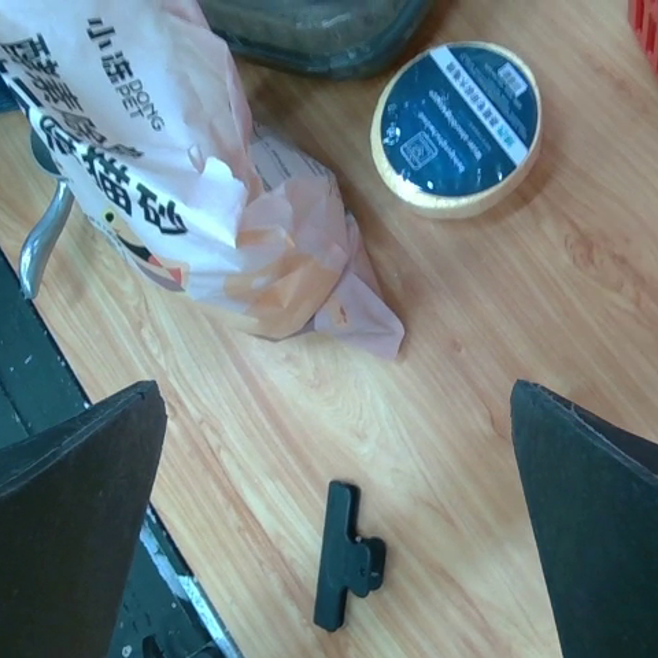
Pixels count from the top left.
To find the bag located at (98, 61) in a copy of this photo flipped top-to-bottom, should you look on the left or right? left
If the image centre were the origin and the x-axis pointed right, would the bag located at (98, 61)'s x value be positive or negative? negative
